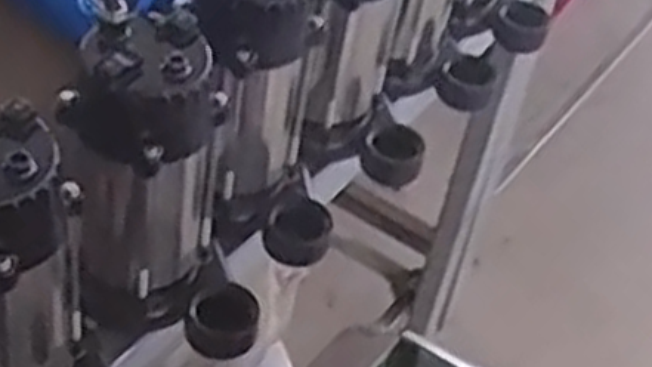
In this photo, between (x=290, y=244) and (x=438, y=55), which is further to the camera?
(x=438, y=55)

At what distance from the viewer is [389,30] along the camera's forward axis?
38.65 inches

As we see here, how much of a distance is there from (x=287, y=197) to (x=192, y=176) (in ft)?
0.52

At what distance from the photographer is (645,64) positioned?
2293mm

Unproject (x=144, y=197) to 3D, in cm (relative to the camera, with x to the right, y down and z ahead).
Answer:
(-12.5, 1.0, 76.0)

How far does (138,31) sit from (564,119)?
151.3 centimetres

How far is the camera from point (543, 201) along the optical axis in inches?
79.88

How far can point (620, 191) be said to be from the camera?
6.877 feet

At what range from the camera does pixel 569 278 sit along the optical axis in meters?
1.97

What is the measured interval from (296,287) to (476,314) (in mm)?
353

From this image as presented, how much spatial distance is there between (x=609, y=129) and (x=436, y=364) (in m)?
1.38

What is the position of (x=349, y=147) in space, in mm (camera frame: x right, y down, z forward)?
(21, -33, 1016)

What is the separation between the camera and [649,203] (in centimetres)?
210.3

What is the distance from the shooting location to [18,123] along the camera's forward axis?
2.193ft

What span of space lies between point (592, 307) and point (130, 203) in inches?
51.98

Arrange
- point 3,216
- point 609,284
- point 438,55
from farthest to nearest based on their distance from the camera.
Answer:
point 609,284
point 438,55
point 3,216

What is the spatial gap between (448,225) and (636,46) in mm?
931

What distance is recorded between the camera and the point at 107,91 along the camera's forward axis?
70.5 centimetres

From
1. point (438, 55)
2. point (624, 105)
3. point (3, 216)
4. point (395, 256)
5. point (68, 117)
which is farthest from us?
point (624, 105)

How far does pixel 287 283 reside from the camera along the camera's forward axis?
171.4cm

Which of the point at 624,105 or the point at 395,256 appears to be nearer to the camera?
the point at 395,256

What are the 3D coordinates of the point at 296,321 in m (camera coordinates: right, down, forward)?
(-0.047, 0.218, 1.748)

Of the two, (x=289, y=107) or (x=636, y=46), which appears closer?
(x=289, y=107)
